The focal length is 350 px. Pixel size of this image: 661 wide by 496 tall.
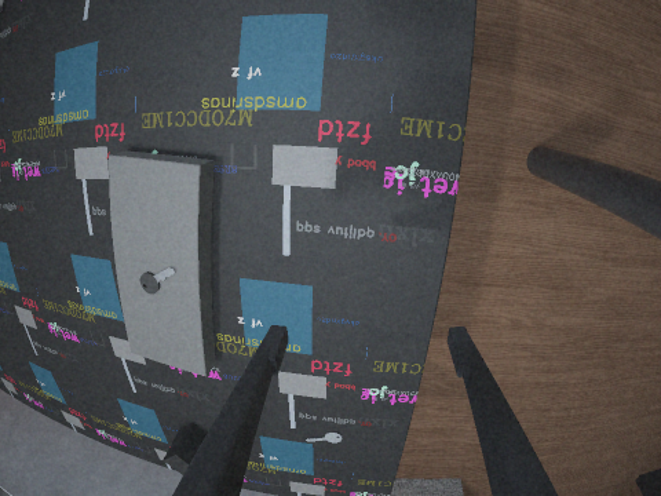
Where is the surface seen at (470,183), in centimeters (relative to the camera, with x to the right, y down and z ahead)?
(38.1, -17.7, 90.8)

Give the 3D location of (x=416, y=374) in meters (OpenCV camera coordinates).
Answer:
(0.085, 0.128, 0.335)

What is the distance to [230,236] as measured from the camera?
0.30m

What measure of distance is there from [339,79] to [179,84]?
13.6 cm

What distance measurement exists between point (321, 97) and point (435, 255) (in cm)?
15.8

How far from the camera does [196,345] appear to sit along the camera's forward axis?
32.2 cm

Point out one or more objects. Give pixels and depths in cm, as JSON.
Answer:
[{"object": "box", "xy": [159, 240], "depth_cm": 28.5}, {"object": "key", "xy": [154, 280], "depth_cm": 29.7}]

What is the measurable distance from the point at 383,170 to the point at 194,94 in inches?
6.67

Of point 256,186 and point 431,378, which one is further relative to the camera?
point 431,378

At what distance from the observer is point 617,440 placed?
1.23 m

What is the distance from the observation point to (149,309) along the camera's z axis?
31.5 cm

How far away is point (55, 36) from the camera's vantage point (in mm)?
252

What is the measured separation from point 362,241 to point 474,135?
2.402 feet

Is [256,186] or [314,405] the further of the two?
[314,405]

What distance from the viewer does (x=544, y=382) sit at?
3.682 feet

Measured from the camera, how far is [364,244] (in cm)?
29.2

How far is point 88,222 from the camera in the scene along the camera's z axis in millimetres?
323

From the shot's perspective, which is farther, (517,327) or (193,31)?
(517,327)
